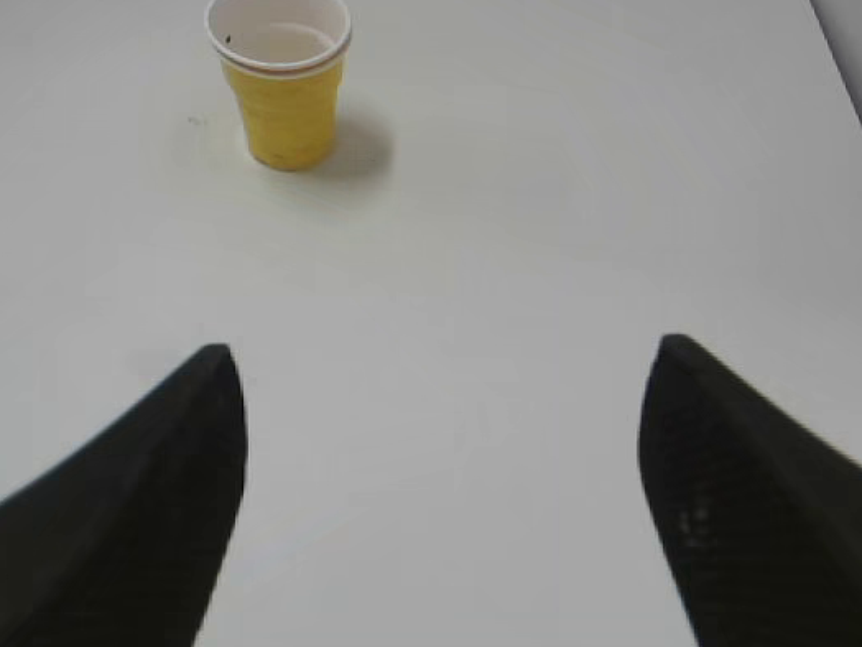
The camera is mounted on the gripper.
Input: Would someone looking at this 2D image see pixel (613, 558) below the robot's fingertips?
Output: Yes.
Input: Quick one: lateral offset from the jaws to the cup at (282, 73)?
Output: Left 7.3 centimeters.
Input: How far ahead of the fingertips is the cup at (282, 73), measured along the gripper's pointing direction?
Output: 27.7 centimeters.
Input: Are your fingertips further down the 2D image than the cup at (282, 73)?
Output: Yes.
